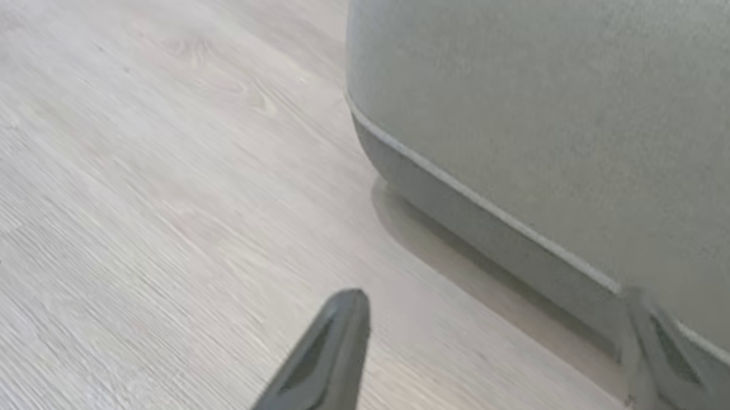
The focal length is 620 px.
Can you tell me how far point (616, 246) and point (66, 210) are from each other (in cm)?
49.9

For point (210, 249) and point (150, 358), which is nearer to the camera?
point (150, 358)

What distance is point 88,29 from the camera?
888mm

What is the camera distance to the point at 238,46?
915 millimetres

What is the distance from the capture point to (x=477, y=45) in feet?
1.582

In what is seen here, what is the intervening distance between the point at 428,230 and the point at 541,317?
0.158 meters

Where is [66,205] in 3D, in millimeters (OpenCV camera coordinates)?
(-270, 1, 646)

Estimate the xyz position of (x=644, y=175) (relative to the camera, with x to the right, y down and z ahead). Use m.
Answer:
(0.200, -0.022, 0.422)

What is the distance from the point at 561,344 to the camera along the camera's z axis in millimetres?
579

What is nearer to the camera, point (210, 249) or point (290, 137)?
point (210, 249)

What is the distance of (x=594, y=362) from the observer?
56.8cm

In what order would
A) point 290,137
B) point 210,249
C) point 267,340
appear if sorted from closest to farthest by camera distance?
point 267,340 → point 210,249 → point 290,137

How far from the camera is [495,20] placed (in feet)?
1.523

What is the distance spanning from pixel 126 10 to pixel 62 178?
35.7 centimetres

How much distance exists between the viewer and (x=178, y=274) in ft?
1.963

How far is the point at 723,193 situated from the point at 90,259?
0.526m

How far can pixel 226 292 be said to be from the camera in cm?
58.9

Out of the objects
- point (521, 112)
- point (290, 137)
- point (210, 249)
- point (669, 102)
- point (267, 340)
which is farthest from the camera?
point (290, 137)

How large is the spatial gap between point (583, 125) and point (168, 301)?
0.378 m

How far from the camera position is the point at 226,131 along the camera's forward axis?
2.512 ft

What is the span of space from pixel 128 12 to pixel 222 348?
0.584 metres

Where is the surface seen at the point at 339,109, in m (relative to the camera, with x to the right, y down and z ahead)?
(-0.030, -0.122, 0.831)

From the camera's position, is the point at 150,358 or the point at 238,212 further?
the point at 238,212
